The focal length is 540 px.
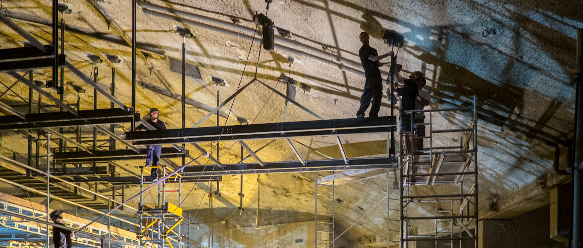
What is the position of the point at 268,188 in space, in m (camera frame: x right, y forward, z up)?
(-0.78, 18.42, -2.20)

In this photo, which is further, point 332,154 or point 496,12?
point 332,154

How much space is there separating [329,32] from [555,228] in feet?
14.6

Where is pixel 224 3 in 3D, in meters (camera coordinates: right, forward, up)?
(-1.02, 8.15, 1.83)

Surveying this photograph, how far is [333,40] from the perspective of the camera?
806 cm

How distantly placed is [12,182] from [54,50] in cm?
552

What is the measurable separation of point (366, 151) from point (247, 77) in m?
3.52

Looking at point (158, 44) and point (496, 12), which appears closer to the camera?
point (496, 12)

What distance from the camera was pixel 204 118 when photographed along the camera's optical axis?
803cm

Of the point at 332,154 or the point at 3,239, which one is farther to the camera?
the point at 332,154

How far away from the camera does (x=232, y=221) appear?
20882 mm

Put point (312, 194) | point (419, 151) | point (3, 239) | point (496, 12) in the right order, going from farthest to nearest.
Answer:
point (312, 194) → point (3, 239) → point (419, 151) → point (496, 12)

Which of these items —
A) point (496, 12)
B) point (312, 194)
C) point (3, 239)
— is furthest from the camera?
point (312, 194)

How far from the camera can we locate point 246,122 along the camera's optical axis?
1331 cm

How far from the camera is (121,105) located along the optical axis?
803cm

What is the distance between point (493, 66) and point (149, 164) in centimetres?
644

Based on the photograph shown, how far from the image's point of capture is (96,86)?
7.81 meters

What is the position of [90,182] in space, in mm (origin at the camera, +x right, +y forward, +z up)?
(-6488, 17409, -1903)

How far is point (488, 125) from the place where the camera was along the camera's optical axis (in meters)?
8.60

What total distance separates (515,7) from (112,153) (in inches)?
296

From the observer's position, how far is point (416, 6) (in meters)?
6.53

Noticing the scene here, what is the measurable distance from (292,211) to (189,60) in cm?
1041

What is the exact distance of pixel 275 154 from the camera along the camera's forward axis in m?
14.6
